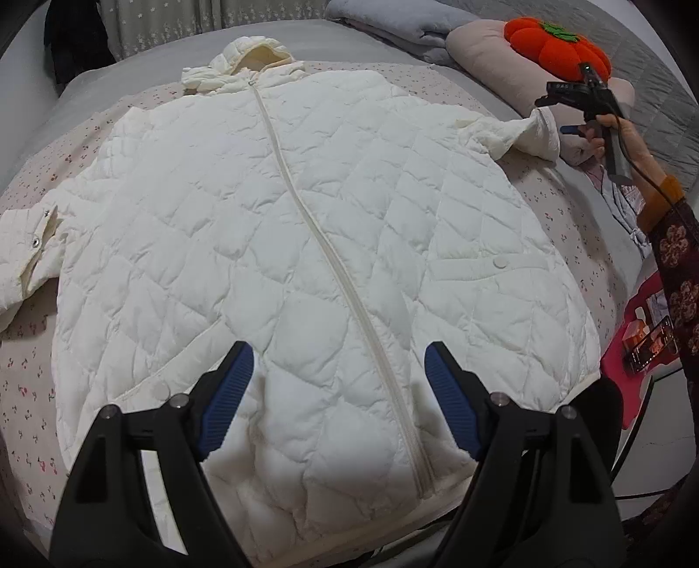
| further back: pixel (433,77) or pixel (131,307) | pixel (433,77) |
| camera-to-pixel (358,72) distance (centimetres) | 41.2 |
| distance from camera to pixel (284,278) (centimetres) | 19.6 |
| pixel (243,285) camera range (centimetres) | 18.8 |
| pixel (352,204)/pixel (559,241) farther from lens | pixel (559,241) |
